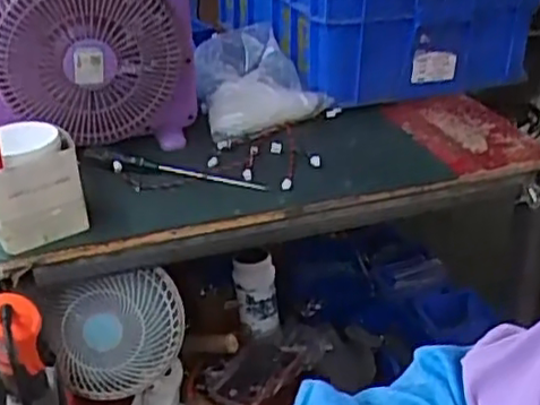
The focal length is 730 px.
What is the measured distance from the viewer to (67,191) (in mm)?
826

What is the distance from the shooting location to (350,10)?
3.382ft

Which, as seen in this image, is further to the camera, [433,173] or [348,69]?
[348,69]

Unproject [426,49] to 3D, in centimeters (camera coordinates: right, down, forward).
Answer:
(25.0, -24.6, 118.0)

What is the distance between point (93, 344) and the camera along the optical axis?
3.154 feet

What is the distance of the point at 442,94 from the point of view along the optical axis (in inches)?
48.82

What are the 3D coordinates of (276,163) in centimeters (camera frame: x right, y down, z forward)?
(0.9, -5.3, 99.9)

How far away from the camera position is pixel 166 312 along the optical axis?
1005 millimetres

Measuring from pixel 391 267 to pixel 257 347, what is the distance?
0.323 meters

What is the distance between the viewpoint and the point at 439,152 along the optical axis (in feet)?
3.442

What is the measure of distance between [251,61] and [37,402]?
63.7cm

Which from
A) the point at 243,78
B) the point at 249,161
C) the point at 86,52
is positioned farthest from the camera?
the point at 243,78

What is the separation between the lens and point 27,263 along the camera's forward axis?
82.9cm

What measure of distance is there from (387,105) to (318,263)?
0.307 meters

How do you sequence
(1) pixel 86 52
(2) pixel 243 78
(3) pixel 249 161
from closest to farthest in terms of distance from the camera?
(1) pixel 86 52, (3) pixel 249 161, (2) pixel 243 78

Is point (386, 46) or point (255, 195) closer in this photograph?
point (255, 195)

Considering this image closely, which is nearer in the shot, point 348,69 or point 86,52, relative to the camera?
point 86,52

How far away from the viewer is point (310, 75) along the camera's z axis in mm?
1202

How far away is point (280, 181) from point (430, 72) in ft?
1.363

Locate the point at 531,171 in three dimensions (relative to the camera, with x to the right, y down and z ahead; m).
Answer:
(0.364, -0.043, 1.030)

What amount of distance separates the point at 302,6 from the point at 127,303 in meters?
0.508

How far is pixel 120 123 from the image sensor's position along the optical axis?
98.4 centimetres

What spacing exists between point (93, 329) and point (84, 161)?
0.745 ft
